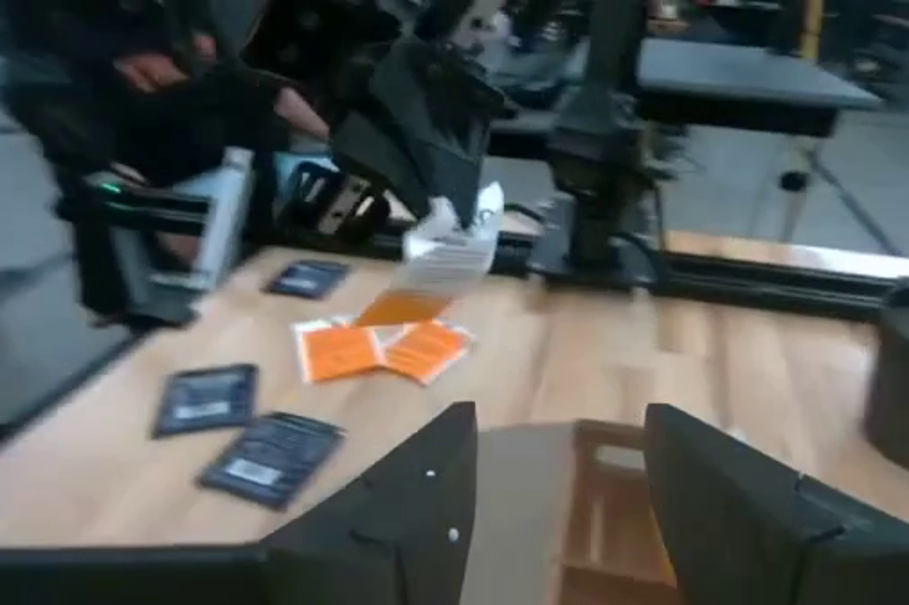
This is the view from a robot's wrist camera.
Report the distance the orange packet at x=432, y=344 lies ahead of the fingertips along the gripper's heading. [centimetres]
37.0 centimetres.
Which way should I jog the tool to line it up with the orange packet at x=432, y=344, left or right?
Left.
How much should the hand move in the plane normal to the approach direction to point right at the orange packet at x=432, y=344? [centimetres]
Left by 8.0 centimetres, then down by 13.4 centimetres.
